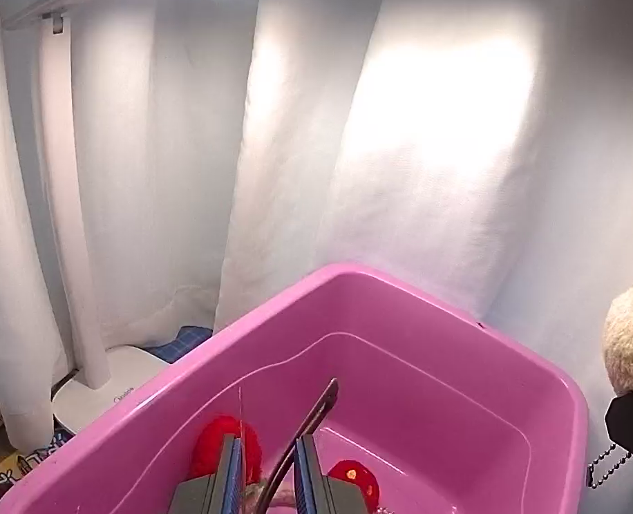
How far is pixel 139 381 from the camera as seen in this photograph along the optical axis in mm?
439

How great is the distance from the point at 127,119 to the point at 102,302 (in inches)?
7.36

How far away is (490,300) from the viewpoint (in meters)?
0.338

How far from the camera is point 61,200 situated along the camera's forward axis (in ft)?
0.981

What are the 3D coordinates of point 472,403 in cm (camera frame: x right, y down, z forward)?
(14.0, 12.3, 34.1)

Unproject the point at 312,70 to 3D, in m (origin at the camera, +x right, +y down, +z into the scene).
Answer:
(0.000, -0.151, 0.319)

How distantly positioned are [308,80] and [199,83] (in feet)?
0.395

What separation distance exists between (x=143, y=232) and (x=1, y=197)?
16.2cm

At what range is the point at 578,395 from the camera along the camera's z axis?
0.274m

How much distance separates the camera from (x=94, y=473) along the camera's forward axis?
0.604ft

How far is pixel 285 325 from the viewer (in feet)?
1.055

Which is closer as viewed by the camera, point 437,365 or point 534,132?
point 534,132

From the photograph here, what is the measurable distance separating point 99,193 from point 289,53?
0.194 metres

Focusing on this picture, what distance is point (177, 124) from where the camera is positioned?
391 millimetres

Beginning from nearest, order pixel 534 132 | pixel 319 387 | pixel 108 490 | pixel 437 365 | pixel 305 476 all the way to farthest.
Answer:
1. pixel 305 476
2. pixel 108 490
3. pixel 534 132
4. pixel 437 365
5. pixel 319 387

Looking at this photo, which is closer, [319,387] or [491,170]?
[491,170]

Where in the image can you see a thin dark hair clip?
[272, 486]

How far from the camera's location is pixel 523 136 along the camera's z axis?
25.7 centimetres
